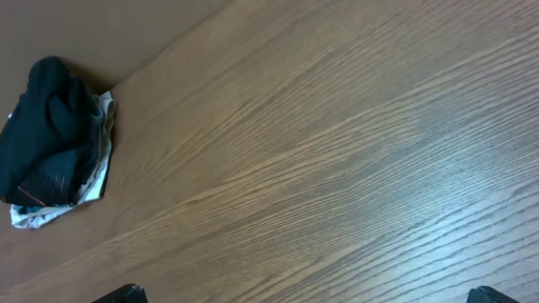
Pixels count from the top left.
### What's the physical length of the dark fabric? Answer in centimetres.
approximately 27.7 centimetres

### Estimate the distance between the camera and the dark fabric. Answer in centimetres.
approximately 63.4 centimetres

